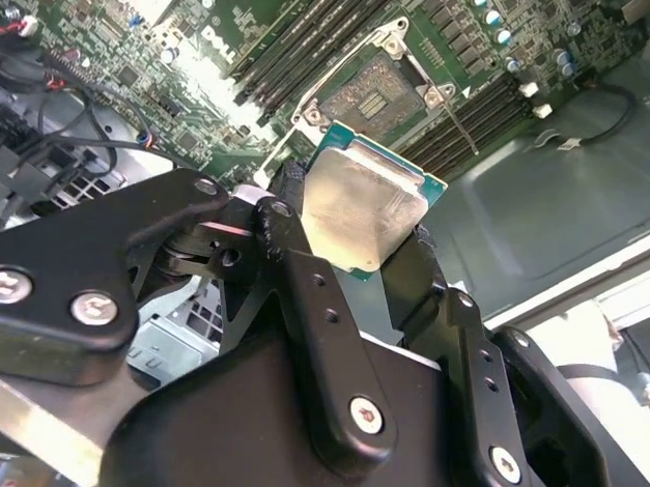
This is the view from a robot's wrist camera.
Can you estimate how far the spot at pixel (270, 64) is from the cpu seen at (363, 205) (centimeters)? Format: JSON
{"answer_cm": 18.0}
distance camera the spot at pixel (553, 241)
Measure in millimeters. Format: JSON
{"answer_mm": 228}
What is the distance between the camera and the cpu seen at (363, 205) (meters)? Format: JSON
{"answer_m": 0.140}
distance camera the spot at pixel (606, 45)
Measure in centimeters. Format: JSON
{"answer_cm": 26.8}
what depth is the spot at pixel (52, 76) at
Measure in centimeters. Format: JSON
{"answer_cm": 28.0}
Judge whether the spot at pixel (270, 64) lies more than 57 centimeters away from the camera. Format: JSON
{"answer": false}
